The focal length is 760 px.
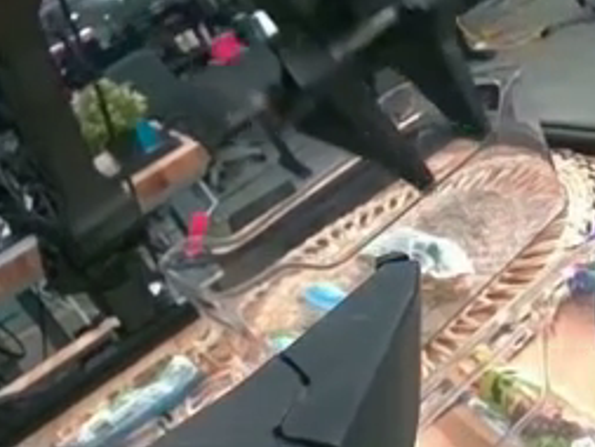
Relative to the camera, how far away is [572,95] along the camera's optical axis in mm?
3372

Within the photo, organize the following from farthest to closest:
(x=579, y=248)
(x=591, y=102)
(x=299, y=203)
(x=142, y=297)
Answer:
(x=591, y=102), (x=299, y=203), (x=142, y=297), (x=579, y=248)

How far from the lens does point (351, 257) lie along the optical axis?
2.202 ft

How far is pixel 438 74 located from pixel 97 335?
21.14 inches

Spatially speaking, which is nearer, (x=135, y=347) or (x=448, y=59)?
(x=448, y=59)

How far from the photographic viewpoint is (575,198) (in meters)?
0.532

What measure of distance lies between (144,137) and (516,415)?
168.2 centimetres

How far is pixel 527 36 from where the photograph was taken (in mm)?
4731

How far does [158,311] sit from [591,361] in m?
0.492

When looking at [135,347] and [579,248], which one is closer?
[579,248]

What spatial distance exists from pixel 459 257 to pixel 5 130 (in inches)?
15.32

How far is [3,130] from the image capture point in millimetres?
669

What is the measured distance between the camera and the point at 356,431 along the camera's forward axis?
6.4 centimetres

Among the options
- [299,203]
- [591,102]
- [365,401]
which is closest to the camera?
[365,401]

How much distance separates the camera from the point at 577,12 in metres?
4.523

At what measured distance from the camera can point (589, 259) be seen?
418 mm

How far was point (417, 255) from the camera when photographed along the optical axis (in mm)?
530

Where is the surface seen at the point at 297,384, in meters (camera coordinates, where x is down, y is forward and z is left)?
(0.014, 0.071, 0.000)

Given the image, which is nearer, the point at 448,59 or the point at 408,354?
the point at 408,354

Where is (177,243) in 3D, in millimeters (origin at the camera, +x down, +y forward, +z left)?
(19, 847, 120)

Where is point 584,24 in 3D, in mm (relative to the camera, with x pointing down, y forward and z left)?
(-1188, 4309, -1706)

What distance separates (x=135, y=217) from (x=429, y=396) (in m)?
0.408
